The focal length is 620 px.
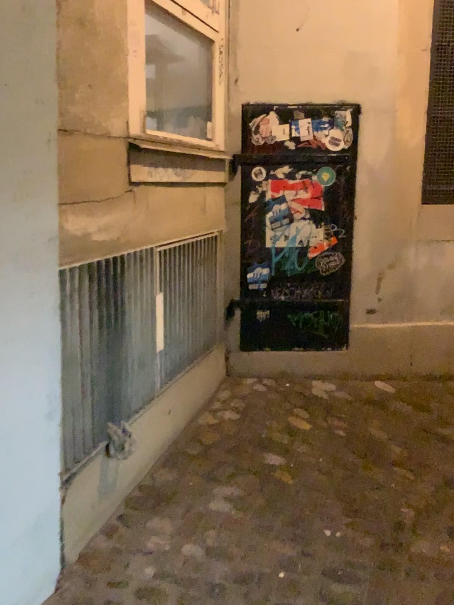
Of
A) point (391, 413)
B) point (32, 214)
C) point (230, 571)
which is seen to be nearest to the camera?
point (32, 214)

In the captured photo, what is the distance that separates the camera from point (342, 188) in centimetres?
317

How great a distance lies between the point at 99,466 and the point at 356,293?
1.78 m

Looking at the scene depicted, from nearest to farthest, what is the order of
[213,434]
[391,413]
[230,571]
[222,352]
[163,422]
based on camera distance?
[230,571] < [163,422] < [213,434] < [391,413] < [222,352]

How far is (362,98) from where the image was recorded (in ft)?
10.1

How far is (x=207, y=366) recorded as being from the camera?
3041 mm

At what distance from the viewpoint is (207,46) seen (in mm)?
2713

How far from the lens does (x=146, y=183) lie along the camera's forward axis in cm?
224

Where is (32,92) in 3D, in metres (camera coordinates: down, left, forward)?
(-0.50, 0.46, 1.46)

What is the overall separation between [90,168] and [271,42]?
1.55m

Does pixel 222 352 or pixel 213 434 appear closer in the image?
pixel 213 434

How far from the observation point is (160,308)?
2461 mm

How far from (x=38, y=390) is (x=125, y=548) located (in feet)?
2.18

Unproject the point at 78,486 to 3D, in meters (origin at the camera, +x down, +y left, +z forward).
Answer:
(0.55, 0.45, 1.89)

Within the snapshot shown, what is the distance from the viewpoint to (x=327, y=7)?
9.72 ft

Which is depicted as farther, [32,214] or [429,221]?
[429,221]

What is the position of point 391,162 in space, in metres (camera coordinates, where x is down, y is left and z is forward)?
(-0.71, -0.83, 3.14)

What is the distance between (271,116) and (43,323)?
1869 mm

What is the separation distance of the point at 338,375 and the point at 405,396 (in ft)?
1.15

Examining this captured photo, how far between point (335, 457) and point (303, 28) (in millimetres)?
1994

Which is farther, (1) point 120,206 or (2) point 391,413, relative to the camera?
(2) point 391,413

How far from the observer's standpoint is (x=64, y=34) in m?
1.65

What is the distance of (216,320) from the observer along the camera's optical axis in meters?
3.15
